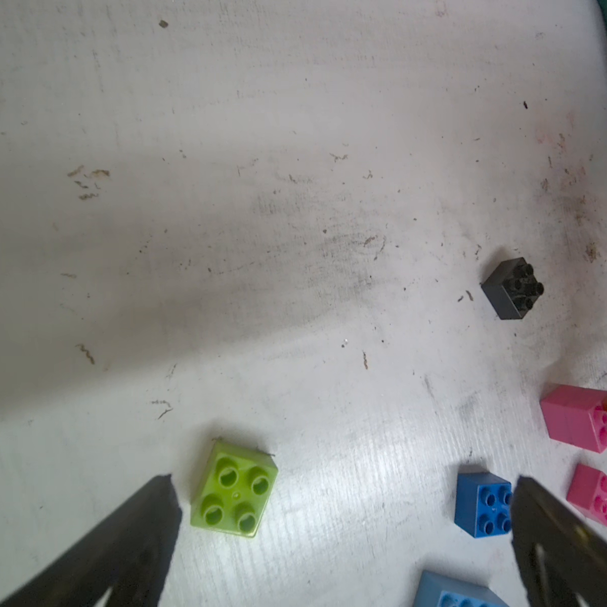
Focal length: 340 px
From the hand's current position, the green brick near <235, 488> is to the left.
The approach-axis offset between the TCP and the green brick near <235, 488> is 4.4 cm.
